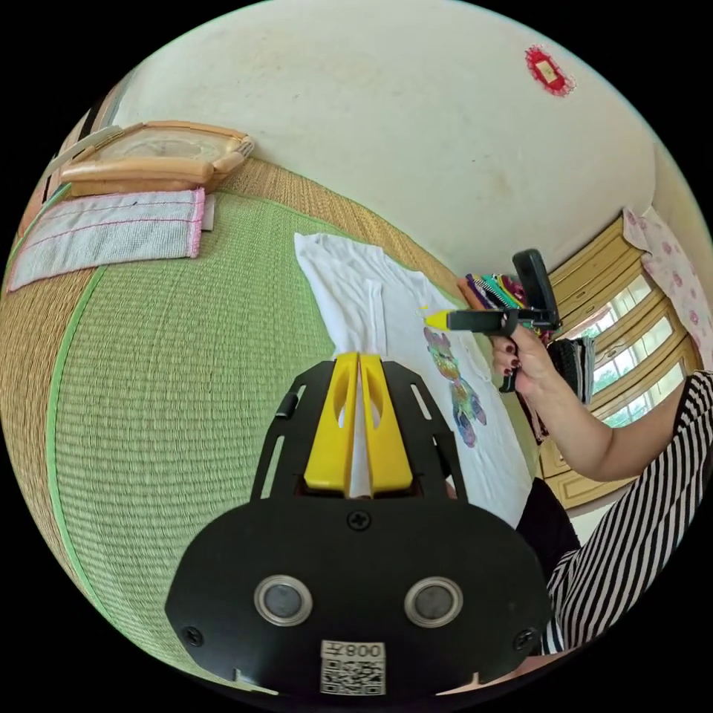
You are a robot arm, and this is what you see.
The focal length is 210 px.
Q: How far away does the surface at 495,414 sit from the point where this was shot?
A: 63.2cm from the camera.
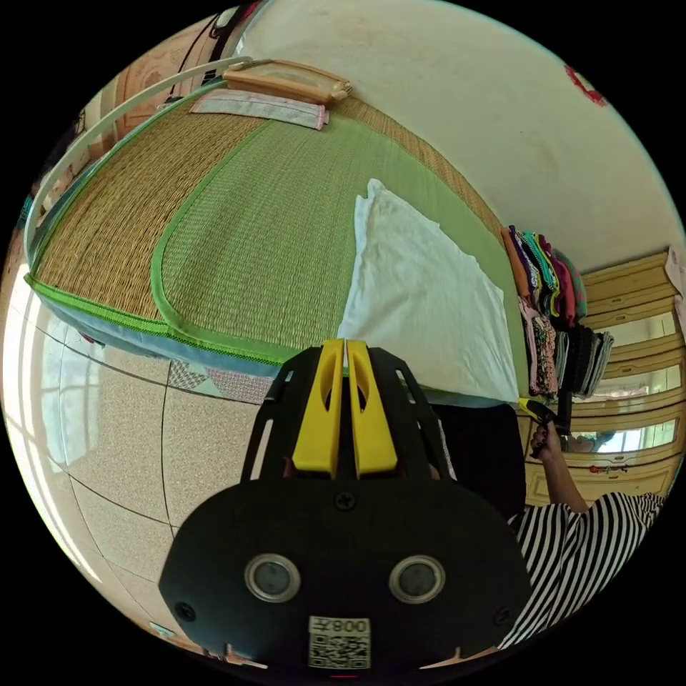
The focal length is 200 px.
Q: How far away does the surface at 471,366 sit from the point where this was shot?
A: 53.9cm from the camera.
